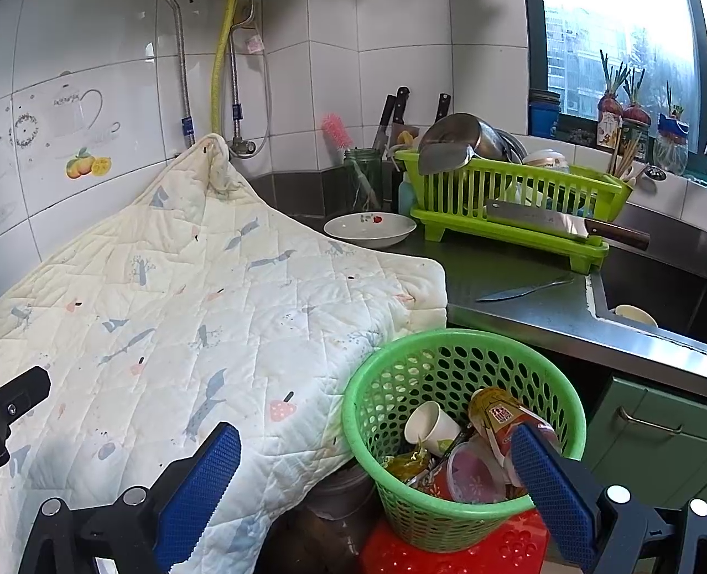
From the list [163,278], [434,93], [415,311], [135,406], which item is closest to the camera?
[135,406]

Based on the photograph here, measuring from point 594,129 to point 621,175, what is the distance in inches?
6.61

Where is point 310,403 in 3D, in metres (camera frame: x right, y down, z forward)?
(-0.042, 0.110, 0.310)

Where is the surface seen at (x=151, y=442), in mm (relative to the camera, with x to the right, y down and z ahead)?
(-194, 138, 254)

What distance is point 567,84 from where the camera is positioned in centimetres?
65.3

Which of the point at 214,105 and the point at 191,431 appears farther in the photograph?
the point at 214,105

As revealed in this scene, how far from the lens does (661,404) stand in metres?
0.312

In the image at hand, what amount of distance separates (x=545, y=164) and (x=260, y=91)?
704 millimetres

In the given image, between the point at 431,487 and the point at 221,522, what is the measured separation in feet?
0.716

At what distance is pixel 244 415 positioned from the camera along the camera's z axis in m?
0.286

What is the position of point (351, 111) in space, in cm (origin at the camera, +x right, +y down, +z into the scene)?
(-1.1, -50.1, 88.0)

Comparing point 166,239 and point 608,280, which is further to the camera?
point 608,280

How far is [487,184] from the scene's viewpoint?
0.553 m

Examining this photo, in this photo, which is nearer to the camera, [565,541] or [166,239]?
[565,541]

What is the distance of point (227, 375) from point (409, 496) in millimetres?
220

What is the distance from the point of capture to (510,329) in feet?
1.362

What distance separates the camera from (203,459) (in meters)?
0.083

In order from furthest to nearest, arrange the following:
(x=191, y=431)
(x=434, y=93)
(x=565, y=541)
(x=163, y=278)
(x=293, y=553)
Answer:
1. (x=434, y=93)
2. (x=293, y=553)
3. (x=163, y=278)
4. (x=191, y=431)
5. (x=565, y=541)

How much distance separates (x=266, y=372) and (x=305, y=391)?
0.051 m

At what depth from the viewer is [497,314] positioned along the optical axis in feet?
1.388

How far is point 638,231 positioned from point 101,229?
36.56 inches

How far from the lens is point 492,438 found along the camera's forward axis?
30.6 centimetres

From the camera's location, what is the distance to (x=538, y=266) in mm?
549
